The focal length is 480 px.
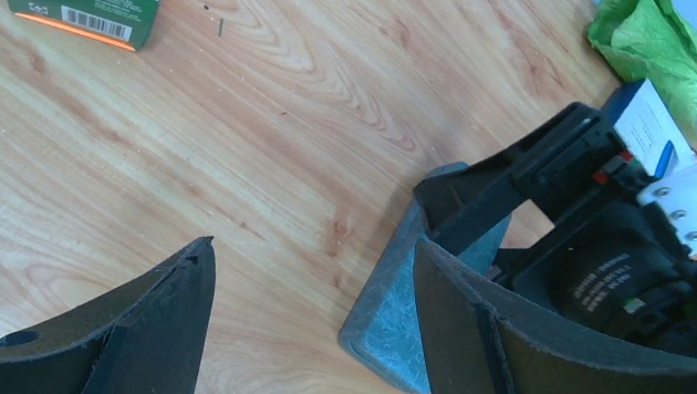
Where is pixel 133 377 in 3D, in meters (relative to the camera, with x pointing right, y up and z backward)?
(-0.037, -0.031, -0.081)

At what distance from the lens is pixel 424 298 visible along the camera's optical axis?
136mm

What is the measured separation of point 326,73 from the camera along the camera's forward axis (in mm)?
353

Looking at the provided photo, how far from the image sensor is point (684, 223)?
23.6cm

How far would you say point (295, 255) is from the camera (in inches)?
12.47

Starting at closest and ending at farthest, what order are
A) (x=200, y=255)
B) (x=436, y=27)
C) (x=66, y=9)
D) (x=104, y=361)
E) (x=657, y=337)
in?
(x=104, y=361)
(x=200, y=255)
(x=657, y=337)
(x=66, y=9)
(x=436, y=27)

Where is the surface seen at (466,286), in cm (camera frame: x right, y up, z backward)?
(2.5, -1.9, -10.6)

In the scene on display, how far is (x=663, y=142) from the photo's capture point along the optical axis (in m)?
0.516

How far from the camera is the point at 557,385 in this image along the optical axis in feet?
0.211

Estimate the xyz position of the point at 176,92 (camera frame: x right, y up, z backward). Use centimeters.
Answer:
(-10.8, 6.6, -29.3)

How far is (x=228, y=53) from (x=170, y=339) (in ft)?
0.828

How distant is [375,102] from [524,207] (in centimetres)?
17.4

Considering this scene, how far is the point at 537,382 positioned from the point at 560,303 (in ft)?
0.609

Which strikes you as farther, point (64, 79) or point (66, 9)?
point (64, 79)

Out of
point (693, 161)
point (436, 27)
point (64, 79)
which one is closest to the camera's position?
point (64, 79)

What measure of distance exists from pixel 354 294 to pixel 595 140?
179 mm

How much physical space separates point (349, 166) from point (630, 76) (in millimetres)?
370

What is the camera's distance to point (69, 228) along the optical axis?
24.9cm

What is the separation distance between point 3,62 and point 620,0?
21.89 inches

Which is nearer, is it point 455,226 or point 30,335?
point 30,335

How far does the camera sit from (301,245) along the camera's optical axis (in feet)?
1.049

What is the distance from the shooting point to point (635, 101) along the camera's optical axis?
0.503 meters
